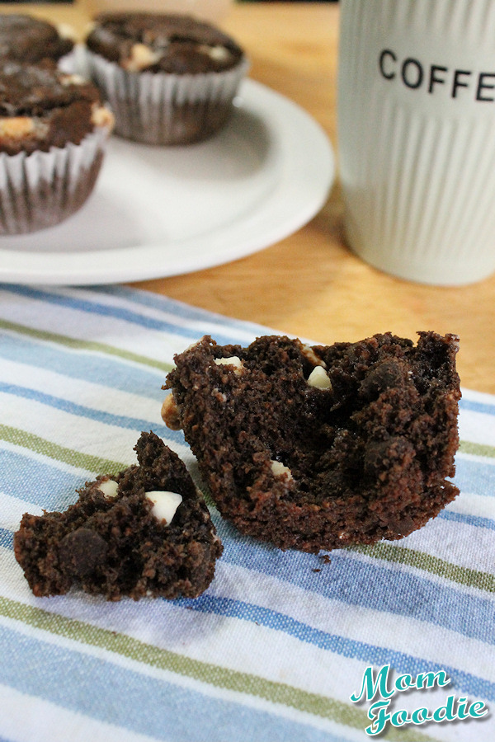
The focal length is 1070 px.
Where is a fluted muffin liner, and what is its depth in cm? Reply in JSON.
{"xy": [167, 100], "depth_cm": 45.0}
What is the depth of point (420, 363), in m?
0.287
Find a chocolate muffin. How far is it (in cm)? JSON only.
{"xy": [321, 434], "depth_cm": 28.7}
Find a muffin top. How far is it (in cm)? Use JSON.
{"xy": [162, 44], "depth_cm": 44.7}
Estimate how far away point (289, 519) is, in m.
0.271
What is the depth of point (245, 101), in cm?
48.6
